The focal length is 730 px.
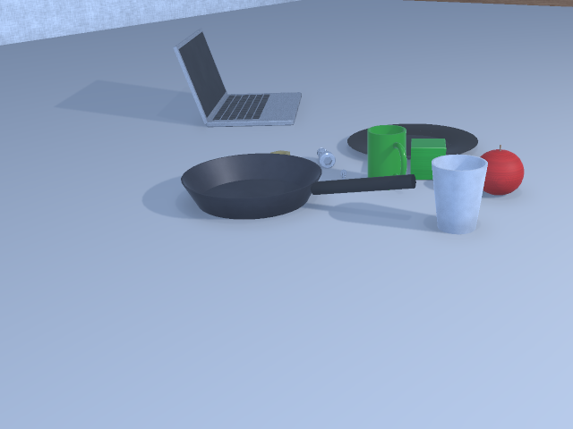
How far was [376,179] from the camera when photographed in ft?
3.728

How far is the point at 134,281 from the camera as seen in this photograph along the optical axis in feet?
3.234

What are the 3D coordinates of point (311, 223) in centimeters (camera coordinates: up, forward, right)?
(-1.5, 114.6, 3.9)

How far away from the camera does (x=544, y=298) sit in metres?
0.890

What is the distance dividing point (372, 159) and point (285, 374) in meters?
0.585

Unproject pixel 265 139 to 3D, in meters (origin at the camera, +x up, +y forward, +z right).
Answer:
(0.164, 1.606, -0.046)

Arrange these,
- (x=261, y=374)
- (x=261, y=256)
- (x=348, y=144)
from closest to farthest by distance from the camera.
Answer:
(x=261, y=374), (x=261, y=256), (x=348, y=144)

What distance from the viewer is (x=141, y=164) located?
4.858 ft

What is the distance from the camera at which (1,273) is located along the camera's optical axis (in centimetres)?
102.5

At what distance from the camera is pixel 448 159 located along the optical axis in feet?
3.626

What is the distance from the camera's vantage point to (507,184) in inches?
46.77

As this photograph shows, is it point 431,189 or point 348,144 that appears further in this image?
point 348,144

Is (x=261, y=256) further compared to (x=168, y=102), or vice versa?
(x=168, y=102)

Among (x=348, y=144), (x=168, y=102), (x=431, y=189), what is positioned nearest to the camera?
(x=431, y=189)

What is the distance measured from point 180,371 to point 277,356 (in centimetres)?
10.5

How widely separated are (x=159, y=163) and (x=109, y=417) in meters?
0.832

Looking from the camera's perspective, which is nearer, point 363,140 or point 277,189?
point 277,189

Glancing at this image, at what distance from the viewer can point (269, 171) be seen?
53.00 inches

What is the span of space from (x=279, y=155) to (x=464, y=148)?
373 mm

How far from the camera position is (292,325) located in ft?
2.813

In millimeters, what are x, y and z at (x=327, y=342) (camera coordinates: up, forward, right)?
(-144, 819, 46)

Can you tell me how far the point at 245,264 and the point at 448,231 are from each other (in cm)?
30.8

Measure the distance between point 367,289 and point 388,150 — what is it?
14.93 inches
